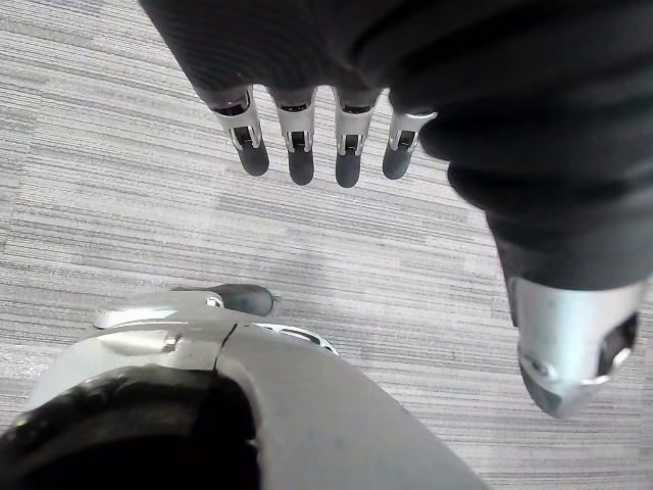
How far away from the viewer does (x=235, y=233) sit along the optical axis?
0.55 metres

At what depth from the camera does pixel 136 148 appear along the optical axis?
520 mm

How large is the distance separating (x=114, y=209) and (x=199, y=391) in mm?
513

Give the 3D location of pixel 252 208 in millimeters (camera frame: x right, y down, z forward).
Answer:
(-150, -83, 560)

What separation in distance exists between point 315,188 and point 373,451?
0.53 meters

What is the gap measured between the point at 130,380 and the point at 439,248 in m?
0.60

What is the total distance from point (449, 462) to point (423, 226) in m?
0.56

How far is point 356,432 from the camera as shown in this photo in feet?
0.34

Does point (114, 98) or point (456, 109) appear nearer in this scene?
point (456, 109)

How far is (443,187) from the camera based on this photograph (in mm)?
652

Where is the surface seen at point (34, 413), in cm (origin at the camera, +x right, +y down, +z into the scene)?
(-10.5, 5.5, 10.7)

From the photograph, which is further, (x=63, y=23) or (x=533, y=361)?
(x=63, y=23)

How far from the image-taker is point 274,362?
0.13 metres

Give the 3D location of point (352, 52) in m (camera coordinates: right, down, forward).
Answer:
(0.003, -0.041, 0.064)

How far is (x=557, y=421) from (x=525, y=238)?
85.1 centimetres

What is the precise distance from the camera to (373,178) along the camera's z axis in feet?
2.02

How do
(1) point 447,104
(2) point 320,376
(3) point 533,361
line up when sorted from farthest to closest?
1. (2) point 320,376
2. (3) point 533,361
3. (1) point 447,104

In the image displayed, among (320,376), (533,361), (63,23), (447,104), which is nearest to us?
(447,104)

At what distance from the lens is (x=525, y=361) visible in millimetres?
93

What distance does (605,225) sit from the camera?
0.06 metres

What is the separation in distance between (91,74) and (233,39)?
0.63m

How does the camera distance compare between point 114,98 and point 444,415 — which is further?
point 444,415

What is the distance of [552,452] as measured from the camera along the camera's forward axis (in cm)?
68.4
